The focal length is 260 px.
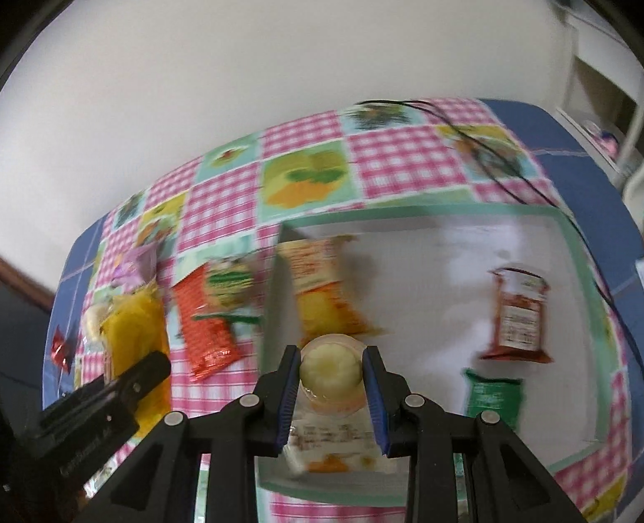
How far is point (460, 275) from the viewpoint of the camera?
0.643ft

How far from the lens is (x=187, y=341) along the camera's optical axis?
223mm

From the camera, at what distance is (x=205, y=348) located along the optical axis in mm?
215

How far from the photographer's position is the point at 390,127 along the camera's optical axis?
1.025ft

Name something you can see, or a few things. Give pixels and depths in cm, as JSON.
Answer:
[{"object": "pale yellow jelly cup", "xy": [331, 364], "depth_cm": 10.6}, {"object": "green packet", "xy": [492, 399], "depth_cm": 12.3}, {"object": "red packet", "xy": [517, 316], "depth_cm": 14.4}]

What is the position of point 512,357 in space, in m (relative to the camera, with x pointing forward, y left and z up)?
(0.133, -0.135, -0.064)

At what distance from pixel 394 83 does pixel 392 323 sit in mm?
379

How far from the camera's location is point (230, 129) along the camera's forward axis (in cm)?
38.0

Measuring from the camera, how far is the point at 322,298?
0.18 m

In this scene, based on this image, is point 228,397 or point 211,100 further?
point 211,100

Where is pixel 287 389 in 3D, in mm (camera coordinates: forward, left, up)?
(84, 13, -46)

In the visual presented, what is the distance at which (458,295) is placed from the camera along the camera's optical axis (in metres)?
0.19

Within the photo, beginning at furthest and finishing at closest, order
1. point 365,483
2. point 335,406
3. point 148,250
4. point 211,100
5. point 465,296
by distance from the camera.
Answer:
point 211,100 → point 148,250 → point 465,296 → point 365,483 → point 335,406

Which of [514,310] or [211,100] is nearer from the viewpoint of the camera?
[514,310]

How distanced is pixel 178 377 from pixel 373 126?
1.297 feet

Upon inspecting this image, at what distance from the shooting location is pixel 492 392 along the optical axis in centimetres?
12.5

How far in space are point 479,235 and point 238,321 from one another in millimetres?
236

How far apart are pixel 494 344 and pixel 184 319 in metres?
0.28
